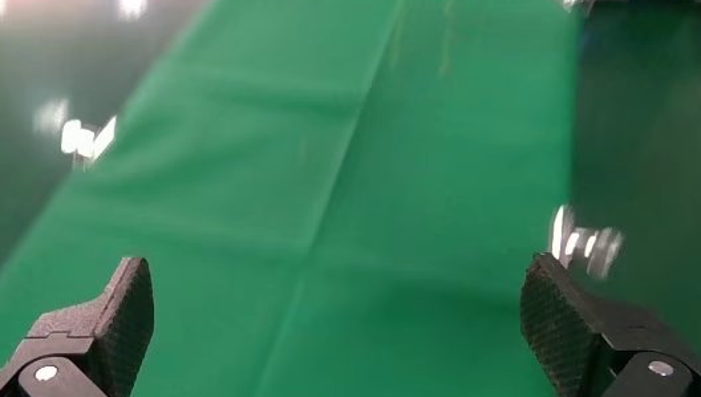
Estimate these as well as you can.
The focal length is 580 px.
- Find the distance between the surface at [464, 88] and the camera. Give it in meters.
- 0.766 m
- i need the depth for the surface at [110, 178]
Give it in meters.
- 0.665 m
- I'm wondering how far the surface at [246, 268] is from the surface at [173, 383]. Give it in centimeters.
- 13.7 cm
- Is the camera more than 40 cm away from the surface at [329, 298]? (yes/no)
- yes
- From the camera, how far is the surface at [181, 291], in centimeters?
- 56.7 cm
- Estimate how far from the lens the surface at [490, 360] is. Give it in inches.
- 20.9 in
